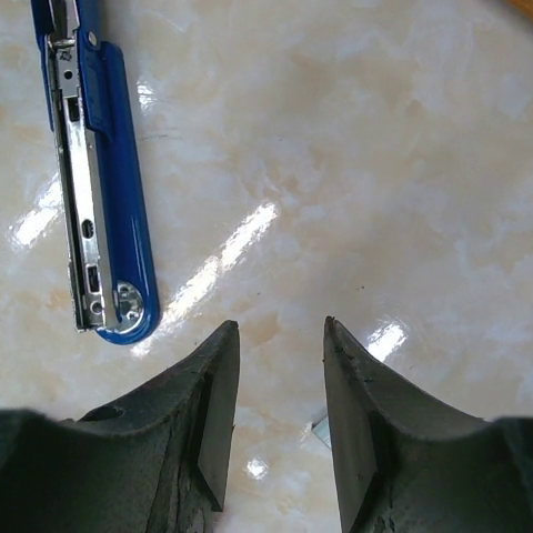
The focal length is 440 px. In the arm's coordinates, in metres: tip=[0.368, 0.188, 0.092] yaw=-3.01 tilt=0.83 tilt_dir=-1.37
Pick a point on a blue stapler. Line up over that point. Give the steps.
Blue stapler: pixel (111, 271)
Spot straight below the gripper: (294, 302)
Offset right in the picture ≈ -0.087 m
Offset up in the picture ≈ 0.016 m
Picture right, in the arm's axes = (cos(yaw), sin(yaw)) = (cos(-3.01), sin(-3.01)) = (-0.991, -0.131)
Picture up, in the arm's axes = (-sin(yaw), cos(yaw)) = (0.131, -0.991)
Move = offset right × picture right + offset up × picture up = -0.087 × (-0.991, -0.131) + 0.016 × (0.131, -0.991) = (0.088, -0.004) m
Goal = tip + move = (0.368, 0.188) + (0.088, -0.004) = (0.456, 0.184) m
Length of the move = √(0.088² + (-0.004)²) = 0.088 m
Lined up before the move (within 0.02 m)? 0.088 ≥ 0.02, so no
